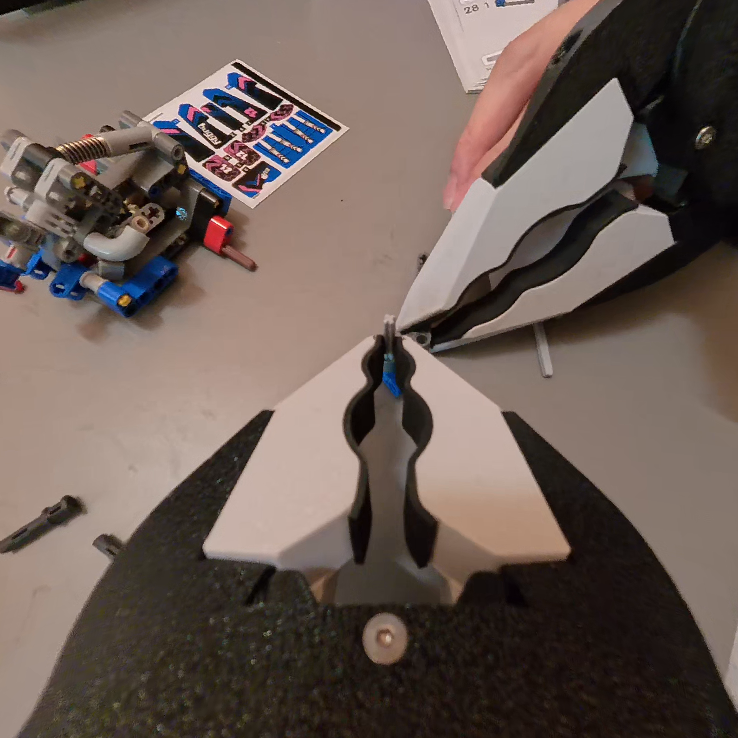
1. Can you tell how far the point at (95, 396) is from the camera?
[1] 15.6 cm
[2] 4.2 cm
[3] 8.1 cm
1
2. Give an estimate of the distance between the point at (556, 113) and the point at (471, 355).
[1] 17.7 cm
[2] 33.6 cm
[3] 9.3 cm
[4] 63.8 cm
3
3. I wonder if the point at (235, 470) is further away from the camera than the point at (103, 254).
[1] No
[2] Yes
1
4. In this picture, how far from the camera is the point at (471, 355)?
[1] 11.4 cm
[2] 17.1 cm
2
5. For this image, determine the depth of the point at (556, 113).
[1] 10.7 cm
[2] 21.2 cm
1
